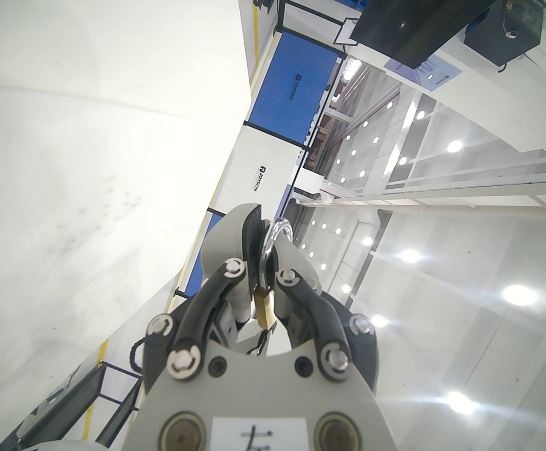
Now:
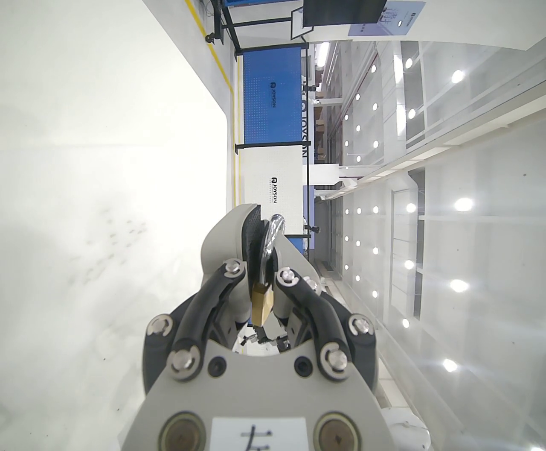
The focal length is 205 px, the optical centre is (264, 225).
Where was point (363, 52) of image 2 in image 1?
[387, 85]
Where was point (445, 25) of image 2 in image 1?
[467, 98]
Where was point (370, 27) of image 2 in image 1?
[406, 69]
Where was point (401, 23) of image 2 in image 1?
[431, 78]
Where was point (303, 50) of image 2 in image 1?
[339, 59]
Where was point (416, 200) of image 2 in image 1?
[374, 236]
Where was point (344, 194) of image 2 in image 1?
[318, 206]
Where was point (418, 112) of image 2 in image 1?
[408, 162]
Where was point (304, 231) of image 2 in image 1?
hidden
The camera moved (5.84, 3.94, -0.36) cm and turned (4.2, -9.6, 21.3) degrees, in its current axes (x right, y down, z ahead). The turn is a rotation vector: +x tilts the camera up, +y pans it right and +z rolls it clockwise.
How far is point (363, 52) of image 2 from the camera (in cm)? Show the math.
In image 1: (387, 85)
Lens distortion: too large to triangulate
Depth by eye ≈ 562.8 cm
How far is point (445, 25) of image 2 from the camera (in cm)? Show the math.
In image 1: (467, 98)
Lens distortion: too large to triangulate
Depth by eye ≈ 241.6 cm
